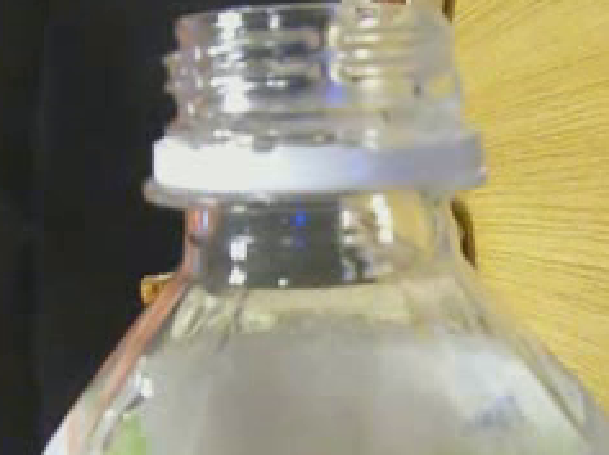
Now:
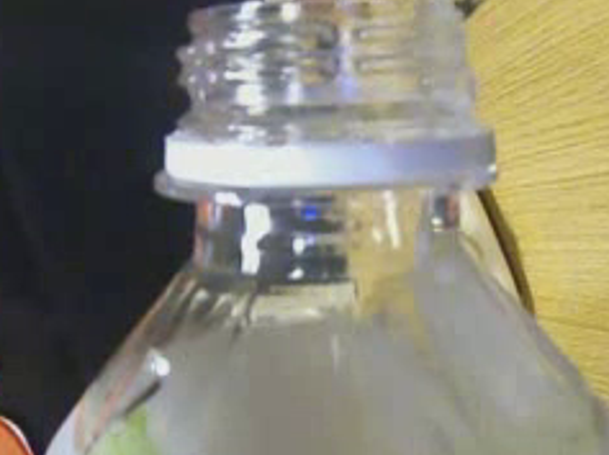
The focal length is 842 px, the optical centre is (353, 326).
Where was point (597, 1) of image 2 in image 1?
out of view
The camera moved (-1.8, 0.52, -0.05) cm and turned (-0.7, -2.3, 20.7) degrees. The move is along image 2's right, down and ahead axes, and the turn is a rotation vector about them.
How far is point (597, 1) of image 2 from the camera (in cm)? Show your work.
Match in image 1: out of view, so can't triangulate
Estimated depth ≈ 30.7 cm
